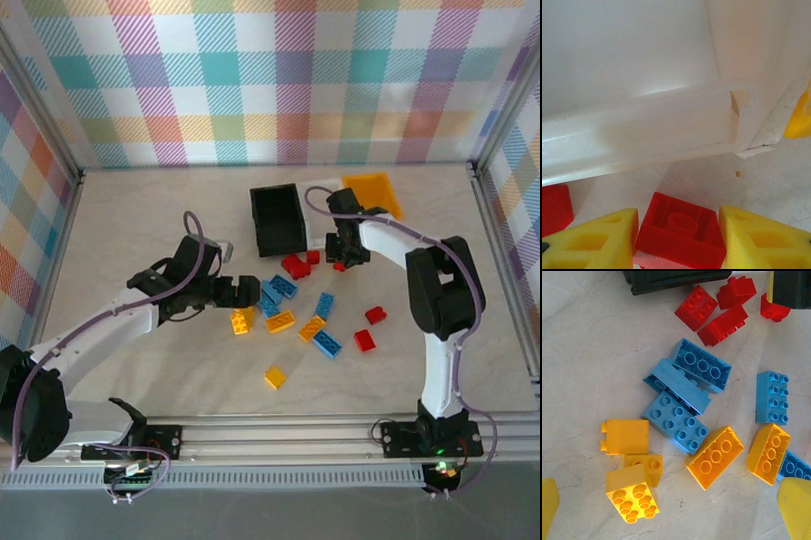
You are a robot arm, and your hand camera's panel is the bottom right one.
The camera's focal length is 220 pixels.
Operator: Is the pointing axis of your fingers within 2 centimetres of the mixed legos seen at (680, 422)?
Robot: No
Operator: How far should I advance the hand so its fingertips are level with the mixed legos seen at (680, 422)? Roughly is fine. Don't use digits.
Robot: Twelve centimetres
